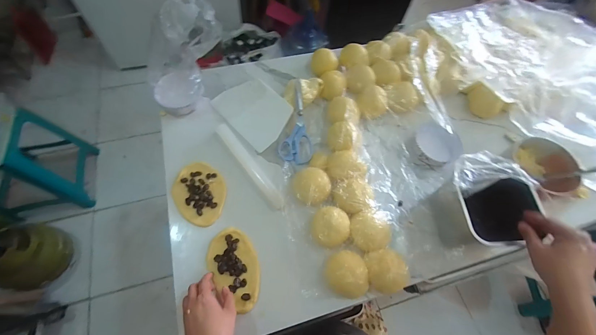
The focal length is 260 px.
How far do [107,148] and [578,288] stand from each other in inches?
65.85

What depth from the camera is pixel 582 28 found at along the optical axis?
673mm

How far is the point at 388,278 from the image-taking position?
1.377 ft

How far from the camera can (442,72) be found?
1.928 ft

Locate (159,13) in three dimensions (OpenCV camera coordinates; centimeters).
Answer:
(-75.9, -84.2, 142.6)

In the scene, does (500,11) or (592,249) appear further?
(500,11)

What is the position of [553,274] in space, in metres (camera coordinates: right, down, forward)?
(0.321, 0.134, 0.326)

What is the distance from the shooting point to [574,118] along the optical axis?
61.0 cm

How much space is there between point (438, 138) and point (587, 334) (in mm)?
376

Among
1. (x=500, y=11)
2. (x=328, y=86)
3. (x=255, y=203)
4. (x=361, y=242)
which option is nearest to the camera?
(x=361, y=242)

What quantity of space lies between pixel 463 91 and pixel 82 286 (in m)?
1.715

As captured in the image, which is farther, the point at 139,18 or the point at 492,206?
the point at 139,18

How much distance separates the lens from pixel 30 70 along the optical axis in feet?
4.797

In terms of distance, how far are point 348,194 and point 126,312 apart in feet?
4.072

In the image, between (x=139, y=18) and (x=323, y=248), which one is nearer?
(x=323, y=248)

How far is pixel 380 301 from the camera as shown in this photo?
117.4 centimetres

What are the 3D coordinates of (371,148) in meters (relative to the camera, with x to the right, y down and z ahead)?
(0.158, -0.042, 0.560)

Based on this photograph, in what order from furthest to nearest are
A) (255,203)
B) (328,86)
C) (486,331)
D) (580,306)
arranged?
(486,331) > (328,86) > (255,203) > (580,306)

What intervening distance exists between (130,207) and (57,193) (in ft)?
1.001

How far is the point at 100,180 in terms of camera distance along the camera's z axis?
129.1 centimetres

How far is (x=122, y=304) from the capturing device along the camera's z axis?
1.154m

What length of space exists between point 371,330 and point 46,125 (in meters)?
1.600

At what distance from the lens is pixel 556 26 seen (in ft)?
2.292
